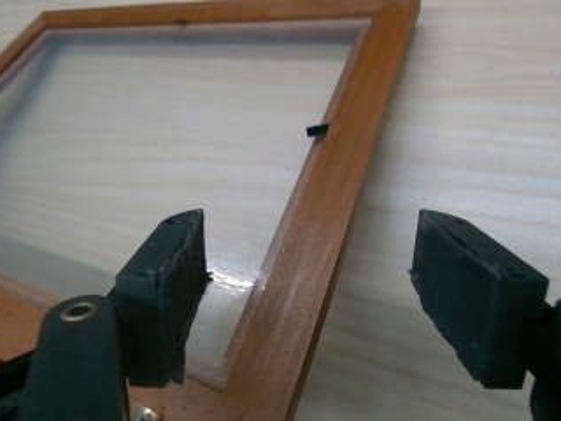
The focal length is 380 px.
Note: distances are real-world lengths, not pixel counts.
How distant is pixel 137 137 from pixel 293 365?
0.528 feet

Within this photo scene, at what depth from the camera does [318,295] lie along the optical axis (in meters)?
0.104

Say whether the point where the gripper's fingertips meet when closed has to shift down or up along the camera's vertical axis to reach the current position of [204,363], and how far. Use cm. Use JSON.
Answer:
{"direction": "down", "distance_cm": 3.6}

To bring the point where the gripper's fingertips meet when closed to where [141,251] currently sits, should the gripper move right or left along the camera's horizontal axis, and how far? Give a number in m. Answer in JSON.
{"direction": "left", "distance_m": 0.036}

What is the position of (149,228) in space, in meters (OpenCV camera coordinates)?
(-0.063, 0.009, 0.182)

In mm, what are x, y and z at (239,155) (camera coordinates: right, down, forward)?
(-20, -26, 183)

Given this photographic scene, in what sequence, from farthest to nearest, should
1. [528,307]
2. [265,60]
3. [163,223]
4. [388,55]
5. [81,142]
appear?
[81,142] > [265,60] > [388,55] > [163,223] > [528,307]

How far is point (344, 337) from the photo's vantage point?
13.7cm

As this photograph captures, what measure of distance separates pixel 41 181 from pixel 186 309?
0.615 feet

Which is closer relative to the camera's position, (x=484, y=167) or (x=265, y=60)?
(x=484, y=167)

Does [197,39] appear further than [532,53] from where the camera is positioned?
Yes

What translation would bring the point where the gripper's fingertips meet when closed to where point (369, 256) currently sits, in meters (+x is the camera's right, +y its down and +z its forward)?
(0.026, 0.011, 0.033)

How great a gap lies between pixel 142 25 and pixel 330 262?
194 millimetres

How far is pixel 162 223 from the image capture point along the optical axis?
0.091m

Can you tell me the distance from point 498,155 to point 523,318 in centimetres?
9.7

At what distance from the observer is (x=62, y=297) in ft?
0.600

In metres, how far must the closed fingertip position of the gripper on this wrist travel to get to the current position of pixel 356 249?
0.043

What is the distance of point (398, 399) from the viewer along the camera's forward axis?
12.5cm

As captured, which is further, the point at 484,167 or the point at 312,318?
the point at 484,167

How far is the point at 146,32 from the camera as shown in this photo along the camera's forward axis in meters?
0.232

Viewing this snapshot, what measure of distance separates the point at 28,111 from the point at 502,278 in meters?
0.289

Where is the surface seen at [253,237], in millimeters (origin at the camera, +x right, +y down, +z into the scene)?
(-12, 12, 163)

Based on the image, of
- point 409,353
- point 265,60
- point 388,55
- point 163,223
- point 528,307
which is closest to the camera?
point 528,307

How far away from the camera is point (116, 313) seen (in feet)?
0.217

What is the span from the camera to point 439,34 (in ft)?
0.571

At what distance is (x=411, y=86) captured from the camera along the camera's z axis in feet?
0.551

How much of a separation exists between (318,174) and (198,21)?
0.436ft
